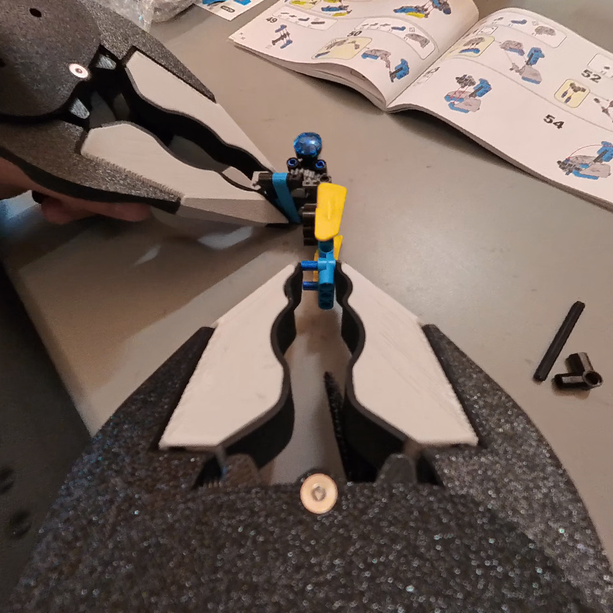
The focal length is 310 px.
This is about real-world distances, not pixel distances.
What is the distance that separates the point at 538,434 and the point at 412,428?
0.026m

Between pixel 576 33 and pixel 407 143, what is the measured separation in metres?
0.152

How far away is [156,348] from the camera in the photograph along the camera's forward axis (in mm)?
181

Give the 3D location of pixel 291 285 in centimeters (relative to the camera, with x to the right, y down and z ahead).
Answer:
(-0.5, -0.8, 11.8)

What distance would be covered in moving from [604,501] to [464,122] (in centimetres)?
21.3

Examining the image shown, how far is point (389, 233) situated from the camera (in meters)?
0.184

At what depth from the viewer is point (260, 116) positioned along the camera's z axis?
243 millimetres

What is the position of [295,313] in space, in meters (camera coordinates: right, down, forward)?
(-0.005, 0.004, 0.175)

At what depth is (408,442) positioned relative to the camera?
63 mm

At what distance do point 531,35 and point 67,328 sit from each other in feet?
1.225

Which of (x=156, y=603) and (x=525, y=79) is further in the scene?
(x=525, y=79)

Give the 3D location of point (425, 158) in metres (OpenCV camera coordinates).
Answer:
(0.082, -0.101, 0.202)

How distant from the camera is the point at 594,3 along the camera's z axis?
0.760 feet

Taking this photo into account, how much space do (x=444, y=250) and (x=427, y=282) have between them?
0.024 meters

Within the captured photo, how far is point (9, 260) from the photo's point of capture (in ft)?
0.737

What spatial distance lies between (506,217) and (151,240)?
226 millimetres

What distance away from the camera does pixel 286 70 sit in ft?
0.857

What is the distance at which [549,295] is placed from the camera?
15.4 centimetres

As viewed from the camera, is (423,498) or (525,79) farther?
(525,79)

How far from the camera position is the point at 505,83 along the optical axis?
7.84 inches
